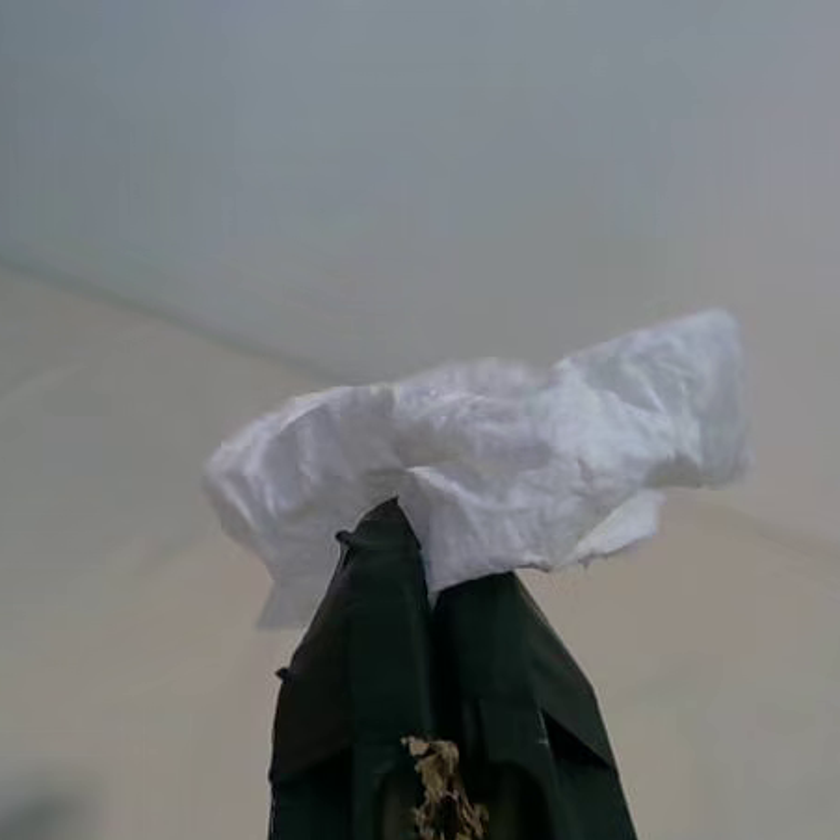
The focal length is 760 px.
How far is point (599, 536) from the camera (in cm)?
8.8
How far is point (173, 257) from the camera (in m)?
0.836
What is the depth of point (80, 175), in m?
0.827
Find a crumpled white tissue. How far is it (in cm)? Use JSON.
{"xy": [489, 458], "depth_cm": 8.8}
